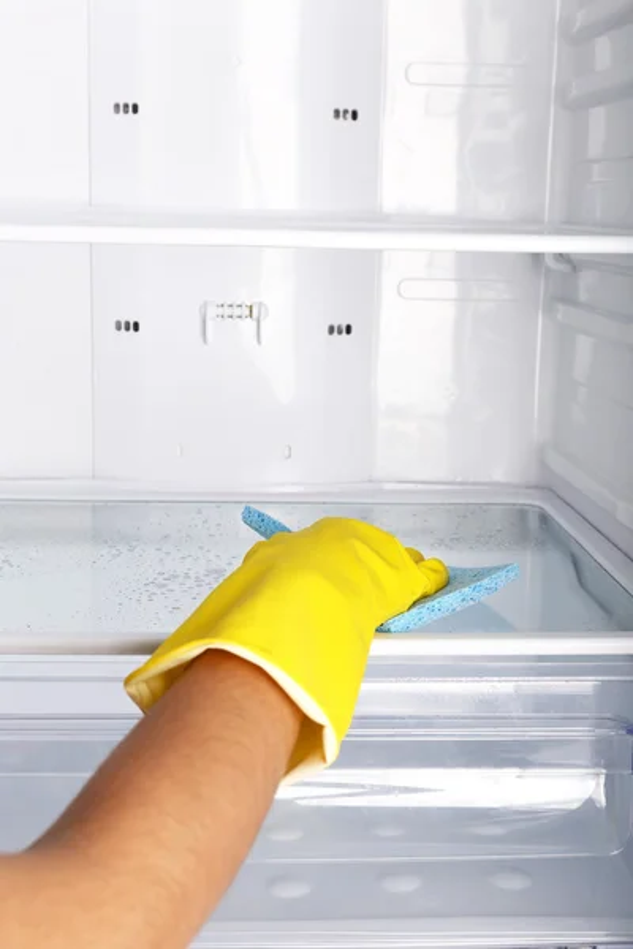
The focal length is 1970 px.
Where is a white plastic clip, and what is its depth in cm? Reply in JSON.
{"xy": [231, 315], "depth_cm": 170.9}
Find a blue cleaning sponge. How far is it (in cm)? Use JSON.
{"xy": [429, 608], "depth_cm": 131.5}
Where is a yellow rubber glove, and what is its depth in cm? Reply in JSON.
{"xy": [303, 622], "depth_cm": 110.1}
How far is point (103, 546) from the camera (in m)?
1.582
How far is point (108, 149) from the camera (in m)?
1.668
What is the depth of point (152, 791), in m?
0.945
